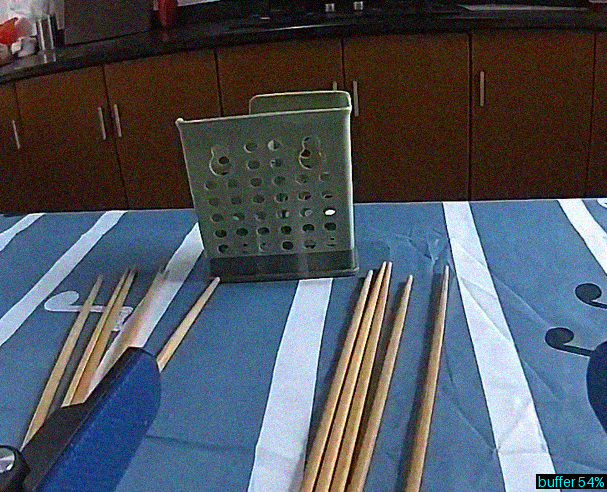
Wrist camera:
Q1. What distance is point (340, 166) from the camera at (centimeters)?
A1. Estimated at 38.9 cm.

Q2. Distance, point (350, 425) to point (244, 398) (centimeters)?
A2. My estimate is 7.2 cm.

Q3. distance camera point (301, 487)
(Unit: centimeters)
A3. Its depth is about 24.6 cm.

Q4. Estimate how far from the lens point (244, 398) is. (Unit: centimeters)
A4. Close to 31.4 cm.

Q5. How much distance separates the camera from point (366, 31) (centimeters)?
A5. The depth is 138.4 cm.

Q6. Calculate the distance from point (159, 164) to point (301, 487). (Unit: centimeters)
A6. I'd say 150.7 cm.

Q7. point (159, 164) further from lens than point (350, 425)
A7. Yes.

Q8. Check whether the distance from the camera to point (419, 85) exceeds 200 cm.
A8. No.

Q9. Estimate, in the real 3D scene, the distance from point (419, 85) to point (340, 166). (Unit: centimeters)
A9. My estimate is 117.6 cm.

